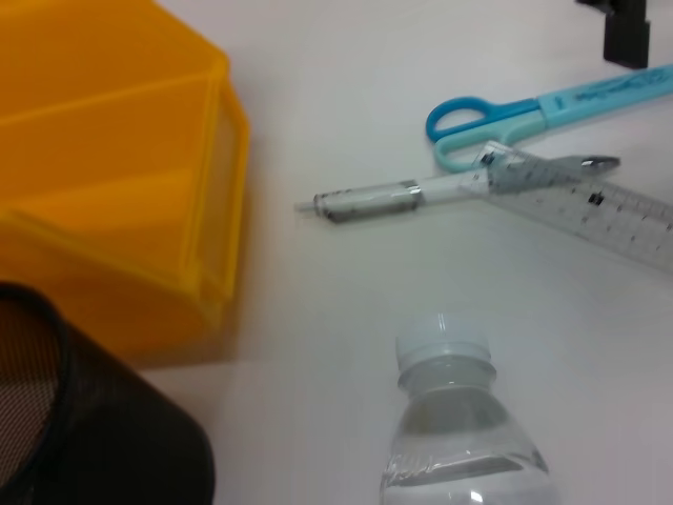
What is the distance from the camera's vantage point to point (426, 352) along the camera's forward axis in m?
0.252

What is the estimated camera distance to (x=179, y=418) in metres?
0.251

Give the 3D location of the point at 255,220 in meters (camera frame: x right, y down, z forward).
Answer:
(-0.039, -0.018, 0.333)

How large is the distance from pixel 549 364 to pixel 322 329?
9.6 cm

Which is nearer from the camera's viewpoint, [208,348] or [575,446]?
[575,446]

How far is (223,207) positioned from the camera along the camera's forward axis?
0.287 metres

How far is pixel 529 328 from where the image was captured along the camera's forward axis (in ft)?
0.849

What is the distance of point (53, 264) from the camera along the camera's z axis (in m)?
0.221

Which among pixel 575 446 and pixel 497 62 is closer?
pixel 575 446

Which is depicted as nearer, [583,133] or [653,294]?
[653,294]

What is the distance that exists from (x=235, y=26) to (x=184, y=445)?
29.9 cm

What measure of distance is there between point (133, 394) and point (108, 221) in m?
0.164

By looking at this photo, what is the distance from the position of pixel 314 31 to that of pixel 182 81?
127 millimetres

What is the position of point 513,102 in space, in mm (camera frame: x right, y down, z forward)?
(91, -75, 319)

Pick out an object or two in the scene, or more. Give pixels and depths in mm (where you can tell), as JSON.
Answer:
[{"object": "bottle cap", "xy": [444, 342]}, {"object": "pen", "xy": [368, 200], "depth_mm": 308}]

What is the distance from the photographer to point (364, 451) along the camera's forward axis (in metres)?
0.249

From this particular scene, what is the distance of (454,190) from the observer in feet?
0.984

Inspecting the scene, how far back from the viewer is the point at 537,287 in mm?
267
